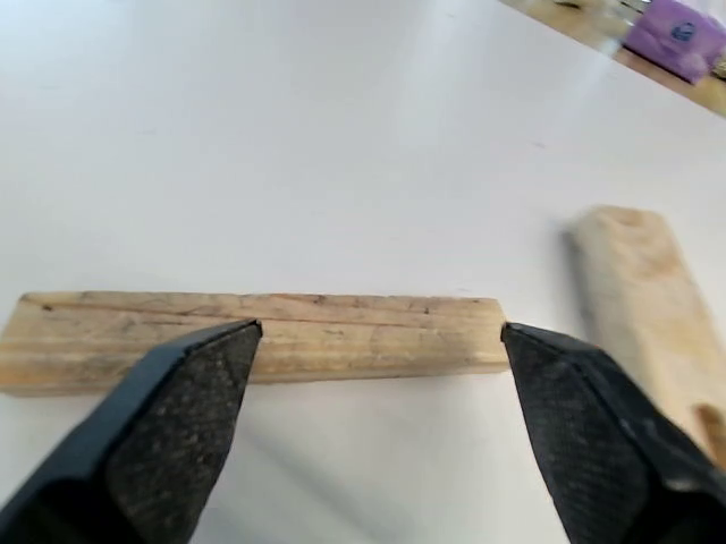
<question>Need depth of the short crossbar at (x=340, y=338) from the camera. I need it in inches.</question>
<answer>4.2 inches</answer>
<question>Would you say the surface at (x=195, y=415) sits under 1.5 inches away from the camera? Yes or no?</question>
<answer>No</answer>
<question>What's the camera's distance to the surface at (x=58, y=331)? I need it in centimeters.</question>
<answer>9.2 centimeters</answer>
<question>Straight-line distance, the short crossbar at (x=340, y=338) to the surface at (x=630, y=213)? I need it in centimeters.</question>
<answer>15.3 centimeters</answer>
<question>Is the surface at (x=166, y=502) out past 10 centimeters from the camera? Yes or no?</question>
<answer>No</answer>
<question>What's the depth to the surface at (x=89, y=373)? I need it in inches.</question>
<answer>3.5 inches</answer>
